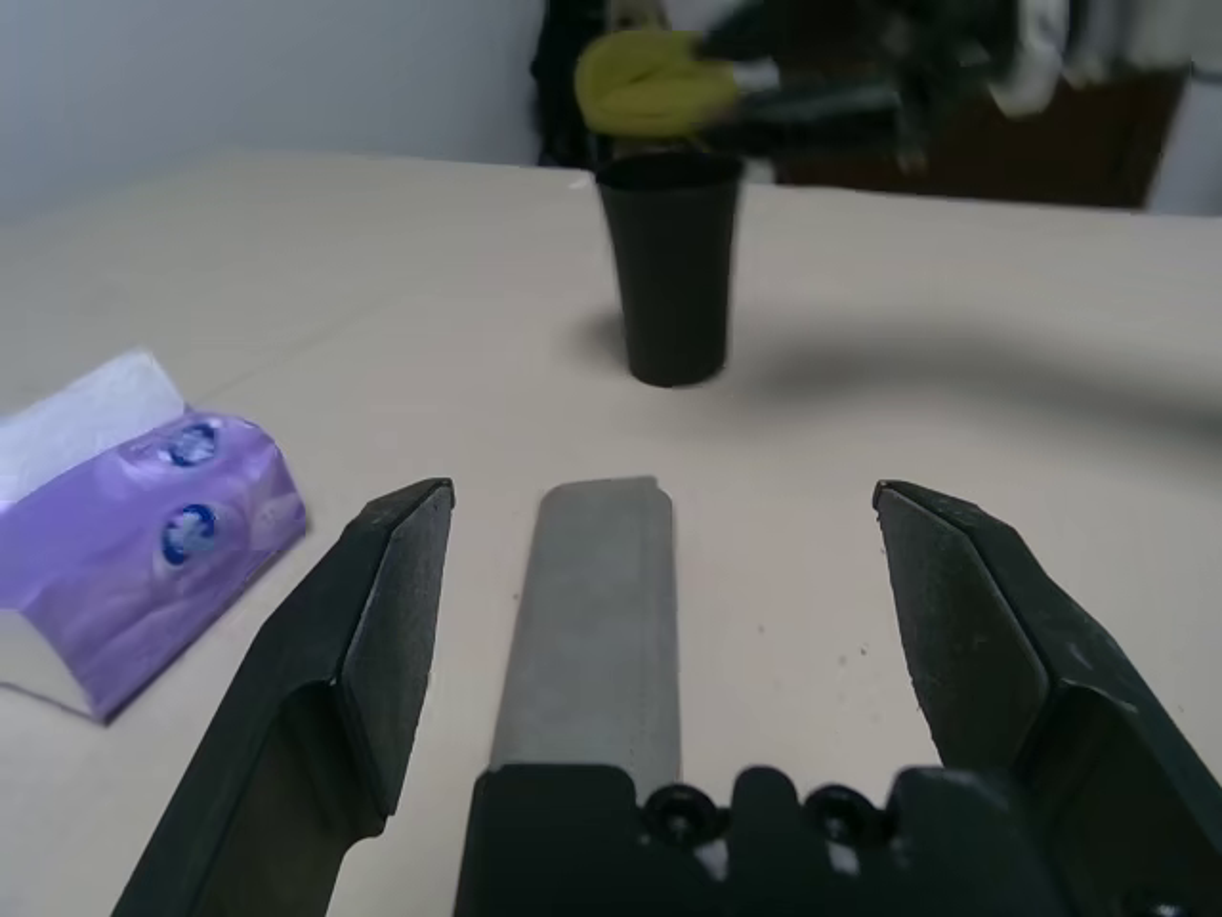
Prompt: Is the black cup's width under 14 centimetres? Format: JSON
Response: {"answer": true}

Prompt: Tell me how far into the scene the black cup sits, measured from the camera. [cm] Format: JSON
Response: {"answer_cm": 38.6}

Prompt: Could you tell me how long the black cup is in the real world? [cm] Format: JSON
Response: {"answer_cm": 13.3}

